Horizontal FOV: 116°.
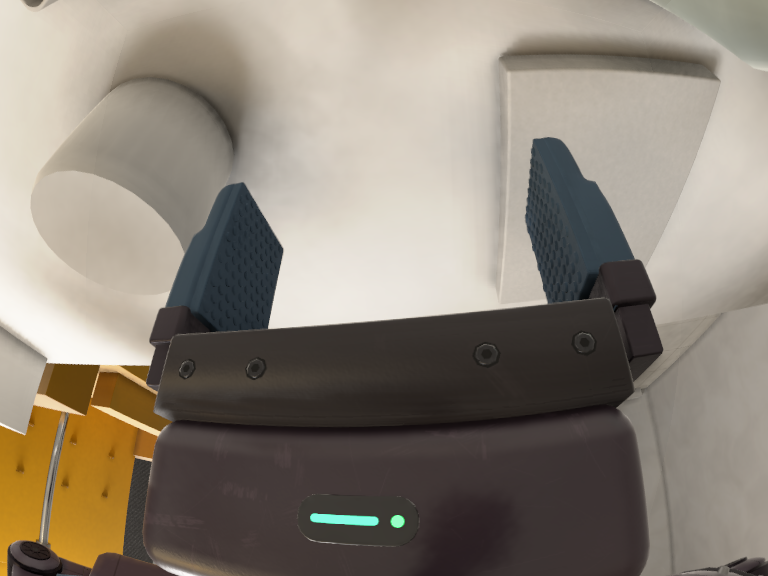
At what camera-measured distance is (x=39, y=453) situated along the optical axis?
1048 mm

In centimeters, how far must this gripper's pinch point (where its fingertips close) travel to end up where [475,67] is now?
11.2

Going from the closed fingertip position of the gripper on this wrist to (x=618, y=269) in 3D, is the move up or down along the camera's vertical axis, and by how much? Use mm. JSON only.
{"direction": "down", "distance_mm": 27}

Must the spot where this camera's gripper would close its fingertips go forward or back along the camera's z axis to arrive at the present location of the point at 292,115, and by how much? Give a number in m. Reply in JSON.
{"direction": "forward", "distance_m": 0.077}

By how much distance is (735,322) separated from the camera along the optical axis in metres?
1.69

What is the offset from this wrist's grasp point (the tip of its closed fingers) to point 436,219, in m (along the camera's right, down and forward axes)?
(0.037, -0.020, 0.150)

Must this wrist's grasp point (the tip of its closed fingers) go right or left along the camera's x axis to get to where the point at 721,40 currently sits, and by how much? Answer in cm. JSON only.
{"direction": "right", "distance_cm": 12.3}

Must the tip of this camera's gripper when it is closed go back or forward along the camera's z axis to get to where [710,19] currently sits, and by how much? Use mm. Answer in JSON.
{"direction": "back", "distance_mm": 53}

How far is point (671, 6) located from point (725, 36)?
1.57 inches

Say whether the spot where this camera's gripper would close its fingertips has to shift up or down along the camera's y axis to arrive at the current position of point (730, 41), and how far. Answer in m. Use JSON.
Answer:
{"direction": "up", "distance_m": 0.056}

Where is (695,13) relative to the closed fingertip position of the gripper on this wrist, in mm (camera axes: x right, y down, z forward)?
(116, -73, -46)

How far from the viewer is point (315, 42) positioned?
0.548ft

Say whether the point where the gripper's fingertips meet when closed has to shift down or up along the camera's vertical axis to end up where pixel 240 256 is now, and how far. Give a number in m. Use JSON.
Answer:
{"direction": "down", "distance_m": 0.021}

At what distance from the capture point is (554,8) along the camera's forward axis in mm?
143

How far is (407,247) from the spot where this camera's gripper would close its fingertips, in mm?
178

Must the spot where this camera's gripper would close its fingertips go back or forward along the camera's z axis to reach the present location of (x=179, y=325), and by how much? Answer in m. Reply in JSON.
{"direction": "back", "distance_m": 0.040}

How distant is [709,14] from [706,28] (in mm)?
13

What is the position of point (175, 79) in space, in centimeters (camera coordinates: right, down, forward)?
(-12.3, -12.3, 17.6)

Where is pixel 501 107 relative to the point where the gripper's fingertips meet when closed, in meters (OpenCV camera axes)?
(0.064, -0.072, 0.064)
